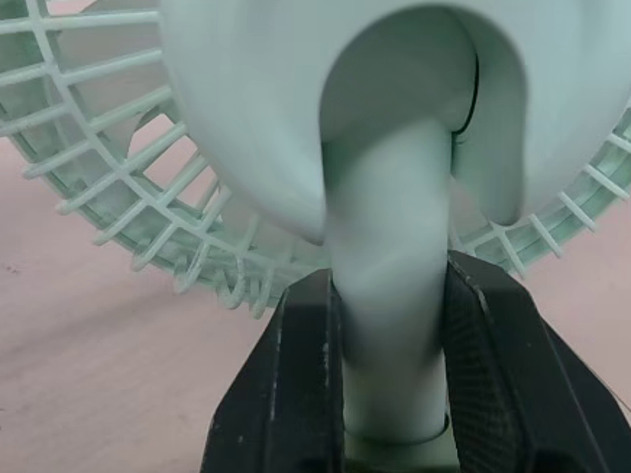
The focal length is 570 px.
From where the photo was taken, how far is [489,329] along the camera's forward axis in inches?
2.61

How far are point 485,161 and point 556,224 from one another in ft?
0.144

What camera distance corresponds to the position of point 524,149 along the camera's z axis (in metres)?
0.062

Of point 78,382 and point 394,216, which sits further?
point 78,382

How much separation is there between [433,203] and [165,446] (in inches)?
6.99

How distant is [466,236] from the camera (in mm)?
103

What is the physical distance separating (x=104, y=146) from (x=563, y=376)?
0.075m

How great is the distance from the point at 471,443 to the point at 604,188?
0.057 m

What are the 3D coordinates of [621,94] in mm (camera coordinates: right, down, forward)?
(34, -16, 61)

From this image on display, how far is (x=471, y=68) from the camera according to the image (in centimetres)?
6.6

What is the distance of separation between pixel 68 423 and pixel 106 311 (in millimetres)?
55

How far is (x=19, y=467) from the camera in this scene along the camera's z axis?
209 mm

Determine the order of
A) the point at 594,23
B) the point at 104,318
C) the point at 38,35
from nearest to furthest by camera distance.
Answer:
the point at 594,23 → the point at 38,35 → the point at 104,318

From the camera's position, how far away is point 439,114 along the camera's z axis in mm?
69

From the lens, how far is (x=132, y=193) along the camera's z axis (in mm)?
98

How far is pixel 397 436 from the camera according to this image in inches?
3.65

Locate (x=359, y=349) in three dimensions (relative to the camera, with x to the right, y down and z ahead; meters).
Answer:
(0.007, 0.017, 0.084)

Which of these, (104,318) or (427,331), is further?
(104,318)

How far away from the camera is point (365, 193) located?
0.073m

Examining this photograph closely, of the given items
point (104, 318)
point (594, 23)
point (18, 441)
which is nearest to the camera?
point (594, 23)

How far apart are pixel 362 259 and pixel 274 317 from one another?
1.5 centimetres

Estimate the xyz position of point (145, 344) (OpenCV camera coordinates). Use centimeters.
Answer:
(-7.3, 4.7, 24.8)
